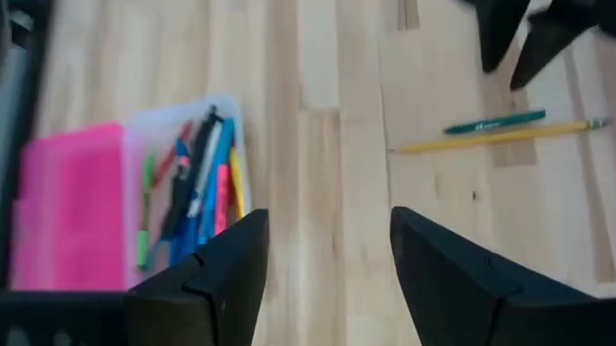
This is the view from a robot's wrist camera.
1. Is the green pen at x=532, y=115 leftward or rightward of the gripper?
right
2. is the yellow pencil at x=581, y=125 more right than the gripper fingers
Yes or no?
yes
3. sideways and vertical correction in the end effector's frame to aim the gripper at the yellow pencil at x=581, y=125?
right by 9.5 inches / down by 0.9 inches
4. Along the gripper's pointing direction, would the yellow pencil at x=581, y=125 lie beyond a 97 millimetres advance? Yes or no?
yes
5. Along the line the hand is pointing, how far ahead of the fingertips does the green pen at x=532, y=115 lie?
9.0 inches
